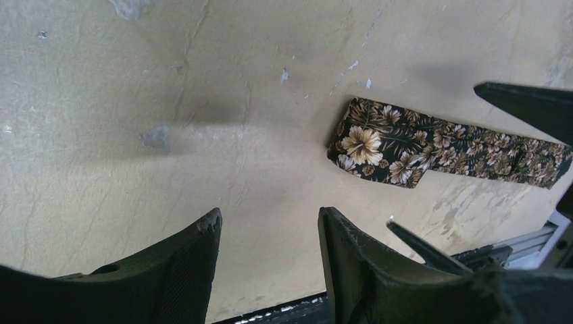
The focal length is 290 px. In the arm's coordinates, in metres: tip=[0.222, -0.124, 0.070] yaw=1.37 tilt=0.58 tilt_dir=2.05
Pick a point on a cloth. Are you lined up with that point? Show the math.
Cloth: pixel (392, 142)
Going straight down, the gripper lands at: (237, 164)
Error right in the picture ≈ 0.096 m
Error up in the picture ≈ 0.014 m
Picture right, in the arm's axes = (cos(yaw), sin(yaw)) = (cos(1.37), sin(1.37)) = (0.199, 0.980)
Picture up, in the arm's axes = (-sin(yaw), cos(yaw)) = (-0.980, 0.199)
Move = error right × picture right + error up × picture up = 0.096 × (0.199, 0.980) + 0.014 × (-0.980, 0.199) = (0.005, 0.097) m
New position = tip + move = (0.222, -0.124) + (0.005, 0.097) = (0.227, -0.027) m
Length of the move = √(0.005² + 0.097²) = 0.097 m
Lined up (within 0.02 m)? 0.097 ≥ 0.02, so no
